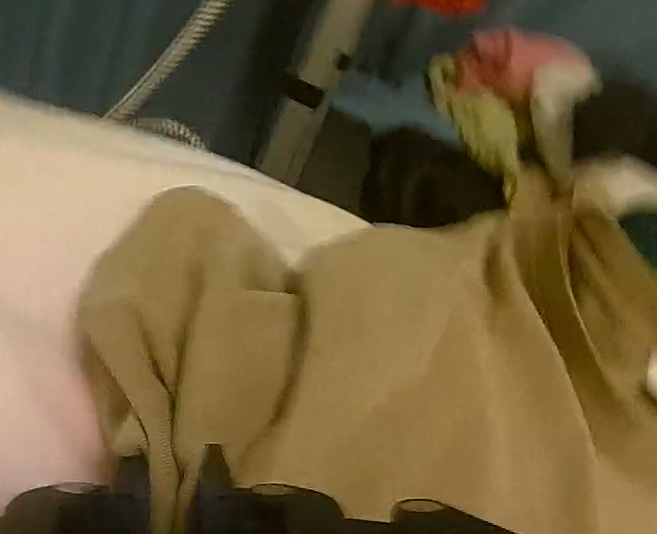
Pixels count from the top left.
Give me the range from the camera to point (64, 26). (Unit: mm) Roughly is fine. 1174 millimetres
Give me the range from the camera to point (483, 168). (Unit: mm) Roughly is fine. 937 millimetres
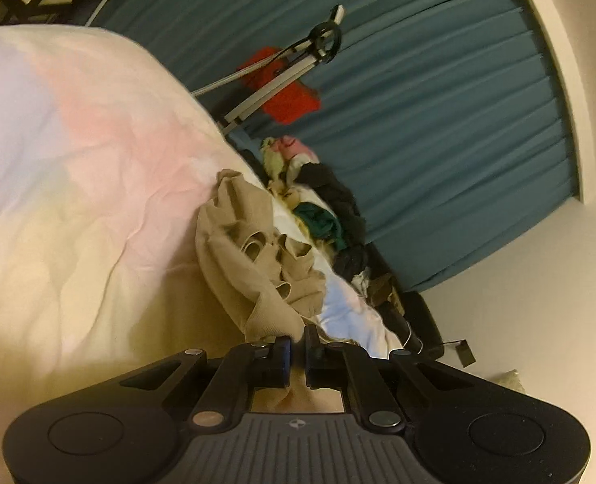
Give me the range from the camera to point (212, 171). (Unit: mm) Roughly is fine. 449 millimetres
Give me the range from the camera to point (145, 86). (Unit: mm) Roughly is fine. 382 millimetres
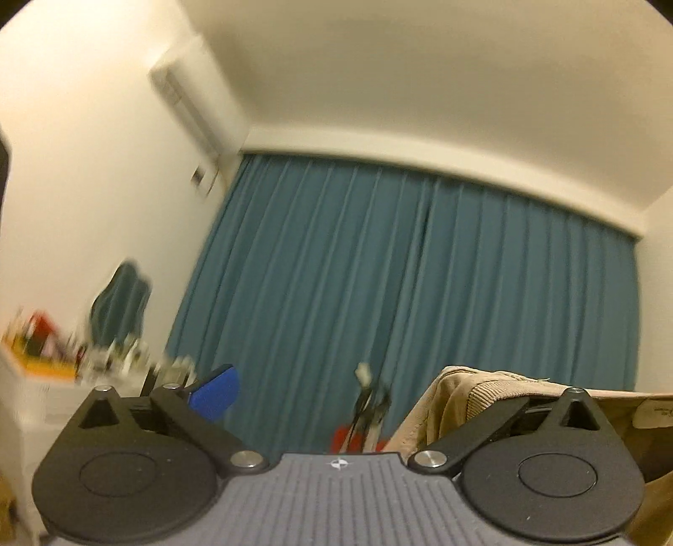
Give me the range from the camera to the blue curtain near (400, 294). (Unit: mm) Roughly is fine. 1705 millimetres
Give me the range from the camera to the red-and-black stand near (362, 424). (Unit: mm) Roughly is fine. 1164 millimetres
